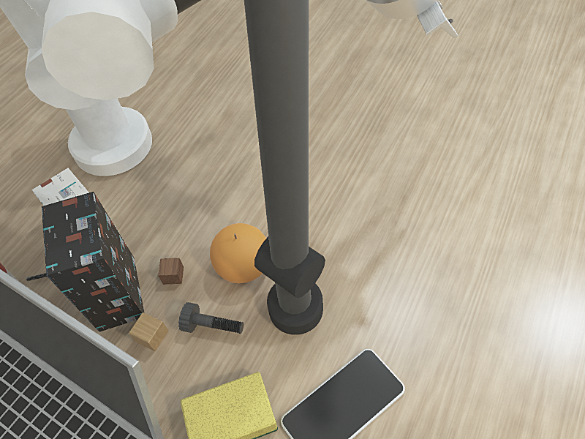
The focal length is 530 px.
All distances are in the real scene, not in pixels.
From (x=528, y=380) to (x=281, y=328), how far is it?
1.020ft

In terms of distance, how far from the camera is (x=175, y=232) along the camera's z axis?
0.804 meters

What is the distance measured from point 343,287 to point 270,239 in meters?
0.216

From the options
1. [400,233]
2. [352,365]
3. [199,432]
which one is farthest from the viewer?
[400,233]

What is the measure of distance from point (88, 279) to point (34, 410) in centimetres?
18.7

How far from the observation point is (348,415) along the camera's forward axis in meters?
0.630

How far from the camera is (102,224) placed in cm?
64.2

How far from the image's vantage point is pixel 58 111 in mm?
971

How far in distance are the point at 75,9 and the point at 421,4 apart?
0.314 m

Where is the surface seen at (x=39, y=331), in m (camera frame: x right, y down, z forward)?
(-0.285, 0.125, 0.594)

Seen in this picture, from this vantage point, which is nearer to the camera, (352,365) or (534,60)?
(352,365)

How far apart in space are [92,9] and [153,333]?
392mm

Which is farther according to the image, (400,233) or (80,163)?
(80,163)

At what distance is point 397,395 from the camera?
64.0 centimetres

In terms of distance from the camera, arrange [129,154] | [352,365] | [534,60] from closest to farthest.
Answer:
[352,365]
[129,154]
[534,60]

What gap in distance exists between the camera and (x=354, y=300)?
0.722 meters

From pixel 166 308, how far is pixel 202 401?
0.522 feet

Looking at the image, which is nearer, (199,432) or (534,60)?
(199,432)

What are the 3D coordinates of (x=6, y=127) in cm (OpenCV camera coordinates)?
(-51.6, -16.6, 95.5)

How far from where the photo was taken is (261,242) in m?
0.709

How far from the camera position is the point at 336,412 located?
633mm

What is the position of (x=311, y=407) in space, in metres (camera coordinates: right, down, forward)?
(0.023, 0.226, 0.638)

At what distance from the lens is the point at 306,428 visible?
62.5 cm
